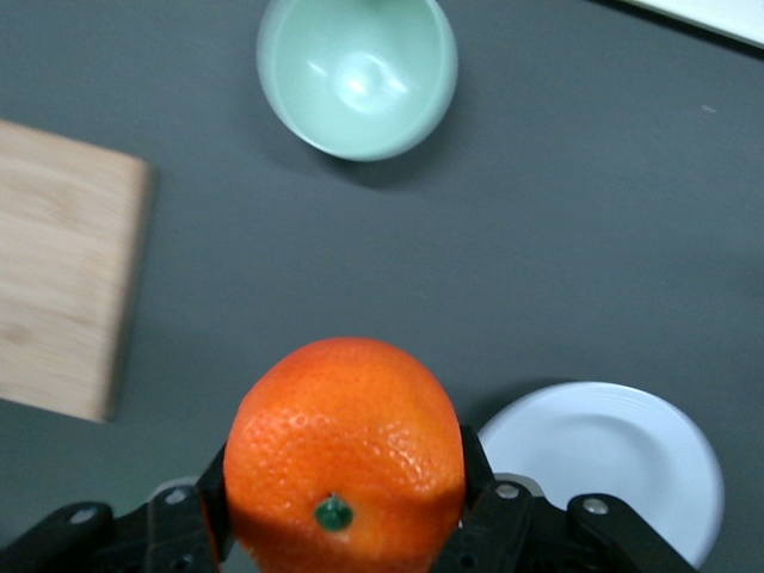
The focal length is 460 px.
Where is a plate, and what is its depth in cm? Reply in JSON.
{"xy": [616, 441], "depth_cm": 40.6}
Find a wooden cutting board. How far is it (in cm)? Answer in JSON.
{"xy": [73, 196], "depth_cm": 38.3}
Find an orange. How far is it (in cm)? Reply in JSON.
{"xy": [343, 464], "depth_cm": 11.3}
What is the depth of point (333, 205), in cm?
39.3
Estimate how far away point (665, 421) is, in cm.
38.8
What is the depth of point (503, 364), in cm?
40.8
